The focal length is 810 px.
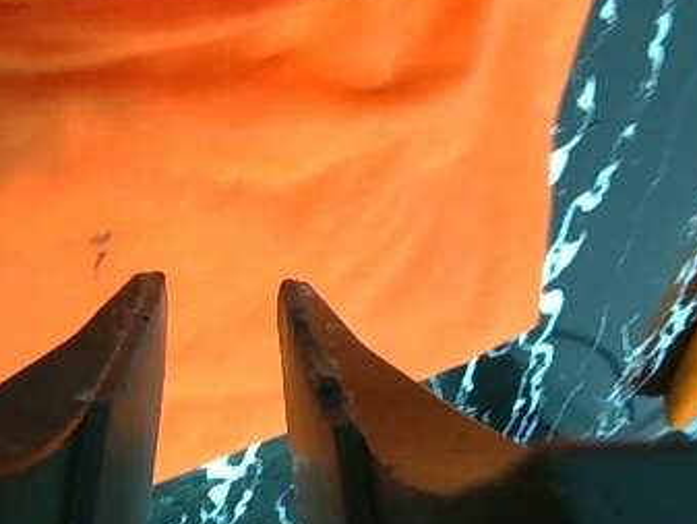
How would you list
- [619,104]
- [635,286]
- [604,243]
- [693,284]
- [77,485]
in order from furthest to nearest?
[693,284], [635,286], [604,243], [619,104], [77,485]

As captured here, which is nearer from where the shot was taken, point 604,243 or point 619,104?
point 619,104

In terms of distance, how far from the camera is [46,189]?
16.1 cm

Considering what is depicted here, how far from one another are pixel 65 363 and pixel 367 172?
131mm

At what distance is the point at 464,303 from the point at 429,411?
0.658ft

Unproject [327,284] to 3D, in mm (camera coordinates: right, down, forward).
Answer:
(-6, 6, 231)

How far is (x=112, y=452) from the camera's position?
0.078 metres

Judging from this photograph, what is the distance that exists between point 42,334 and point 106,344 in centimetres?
8.9

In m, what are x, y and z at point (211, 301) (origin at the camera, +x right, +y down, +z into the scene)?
(-0.036, 0.010, 0.208)

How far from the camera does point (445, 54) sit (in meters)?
0.213

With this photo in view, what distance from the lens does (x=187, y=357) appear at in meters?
0.215

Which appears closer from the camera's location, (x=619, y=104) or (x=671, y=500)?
(x=671, y=500)

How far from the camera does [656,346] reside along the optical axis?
0.518 metres

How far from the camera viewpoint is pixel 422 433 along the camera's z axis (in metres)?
0.083

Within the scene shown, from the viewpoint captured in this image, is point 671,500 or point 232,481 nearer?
point 671,500

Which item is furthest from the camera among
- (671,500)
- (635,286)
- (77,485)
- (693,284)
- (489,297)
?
(693,284)

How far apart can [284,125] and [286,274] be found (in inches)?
1.82

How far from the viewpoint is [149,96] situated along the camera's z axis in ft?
0.535

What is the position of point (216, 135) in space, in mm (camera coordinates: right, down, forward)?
(-30, -28, 178)

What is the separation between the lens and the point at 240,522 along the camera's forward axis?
321 mm

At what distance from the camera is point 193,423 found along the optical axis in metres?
0.232

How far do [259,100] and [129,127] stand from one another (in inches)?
1.25

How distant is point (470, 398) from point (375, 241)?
17.7cm
